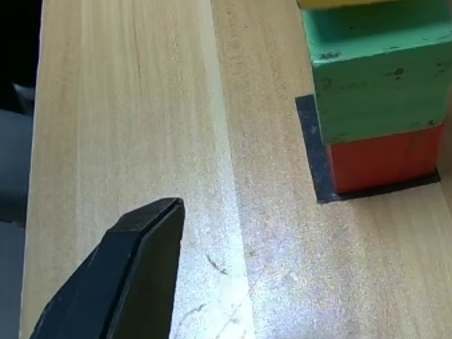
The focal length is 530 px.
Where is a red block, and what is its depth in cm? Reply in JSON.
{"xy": [386, 160], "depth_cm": 19.1}
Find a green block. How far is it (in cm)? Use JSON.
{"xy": [378, 71], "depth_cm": 14.7}
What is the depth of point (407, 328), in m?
0.181
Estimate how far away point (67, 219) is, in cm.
22.1
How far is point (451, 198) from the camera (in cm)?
20.1
